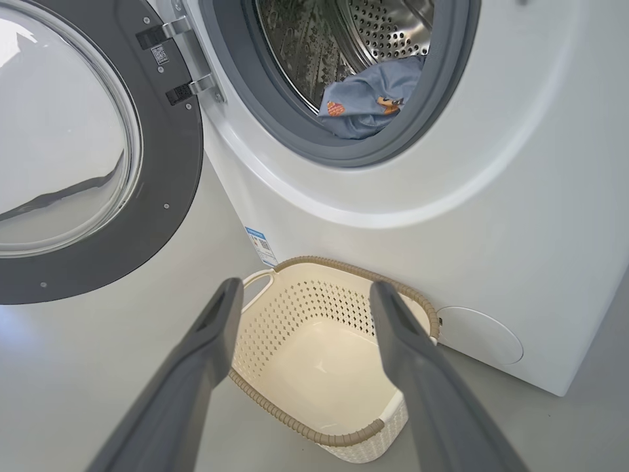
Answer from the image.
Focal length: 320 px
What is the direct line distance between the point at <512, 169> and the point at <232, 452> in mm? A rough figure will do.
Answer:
482 millimetres
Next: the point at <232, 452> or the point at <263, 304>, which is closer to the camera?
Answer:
The point at <232, 452>
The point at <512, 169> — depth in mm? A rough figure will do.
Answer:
254 millimetres
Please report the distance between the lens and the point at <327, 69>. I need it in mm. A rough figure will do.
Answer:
547 millimetres
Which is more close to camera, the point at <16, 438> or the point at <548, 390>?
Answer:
The point at <548, 390>
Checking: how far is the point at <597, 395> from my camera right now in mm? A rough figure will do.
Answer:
383 millimetres
